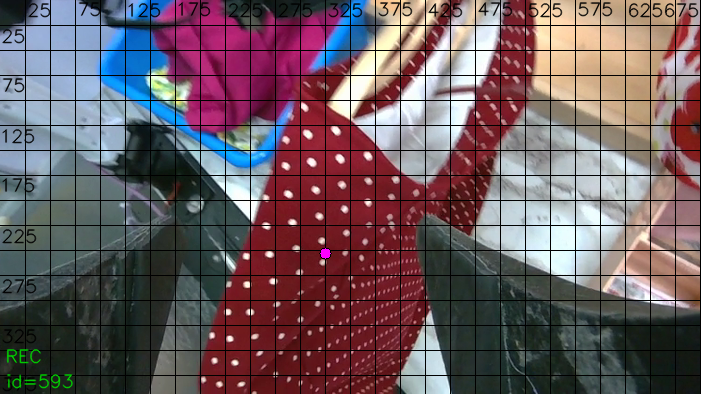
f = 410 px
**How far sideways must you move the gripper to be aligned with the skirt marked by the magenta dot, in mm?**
Right by 12 mm.

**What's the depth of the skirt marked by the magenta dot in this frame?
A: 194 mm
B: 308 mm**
A: 194 mm

